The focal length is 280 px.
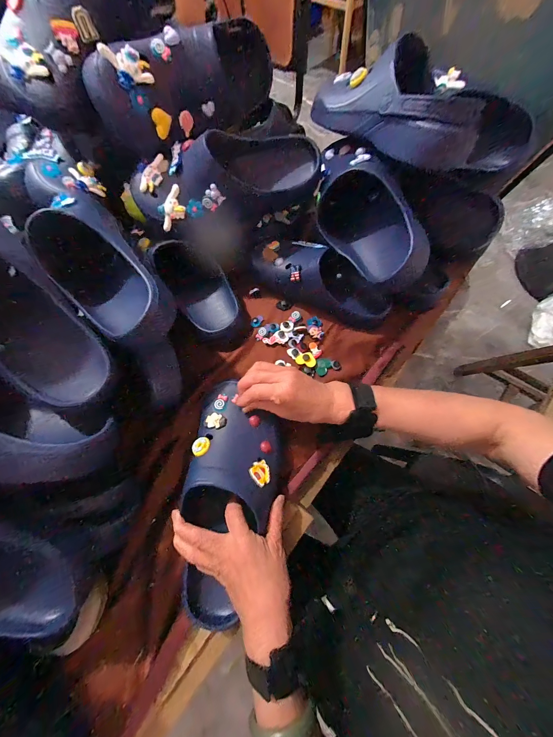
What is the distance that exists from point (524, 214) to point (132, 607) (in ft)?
5.68

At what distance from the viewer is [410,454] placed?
1.540 feet

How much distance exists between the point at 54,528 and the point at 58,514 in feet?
0.05

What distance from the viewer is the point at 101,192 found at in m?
0.47

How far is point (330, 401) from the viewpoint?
350 mm

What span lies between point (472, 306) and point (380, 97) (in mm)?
971

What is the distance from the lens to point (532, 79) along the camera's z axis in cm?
36.8

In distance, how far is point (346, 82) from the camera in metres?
0.40

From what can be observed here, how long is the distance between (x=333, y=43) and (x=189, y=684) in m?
3.11

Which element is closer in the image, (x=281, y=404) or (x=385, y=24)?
(x=281, y=404)

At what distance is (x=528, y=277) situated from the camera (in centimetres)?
116.7

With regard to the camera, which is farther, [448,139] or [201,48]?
[448,139]

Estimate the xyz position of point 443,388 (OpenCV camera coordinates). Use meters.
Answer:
(0.593, 0.071, 0.983)

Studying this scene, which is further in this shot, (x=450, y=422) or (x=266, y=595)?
(x=450, y=422)

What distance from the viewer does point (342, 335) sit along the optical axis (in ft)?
1.55

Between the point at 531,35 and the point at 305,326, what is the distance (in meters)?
0.46

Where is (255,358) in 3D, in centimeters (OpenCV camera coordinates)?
(-3.6, -1.6, 47.2)

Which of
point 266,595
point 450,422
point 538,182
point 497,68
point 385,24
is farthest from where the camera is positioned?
point 538,182

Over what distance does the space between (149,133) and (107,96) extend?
5.3 cm

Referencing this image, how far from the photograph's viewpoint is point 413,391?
1.204 ft

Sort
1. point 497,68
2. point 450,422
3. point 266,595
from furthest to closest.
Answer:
point 497,68, point 450,422, point 266,595

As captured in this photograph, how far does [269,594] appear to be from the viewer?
288mm

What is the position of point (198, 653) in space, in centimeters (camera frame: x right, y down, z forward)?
(-9.6, 35.2, 34.2)
